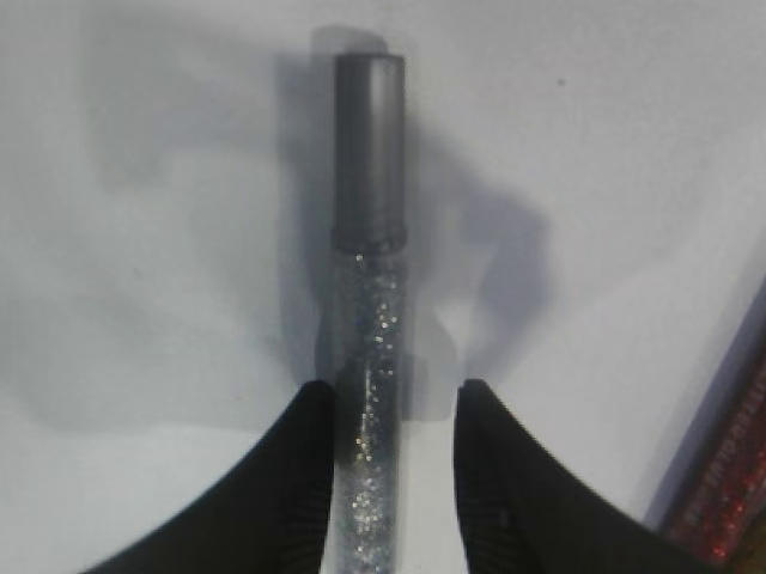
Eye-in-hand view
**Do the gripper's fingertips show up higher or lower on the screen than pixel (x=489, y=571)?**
Higher.

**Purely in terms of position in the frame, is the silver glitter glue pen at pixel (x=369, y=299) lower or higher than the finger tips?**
Higher.

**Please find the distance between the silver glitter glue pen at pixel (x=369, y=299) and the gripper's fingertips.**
1.3 in.

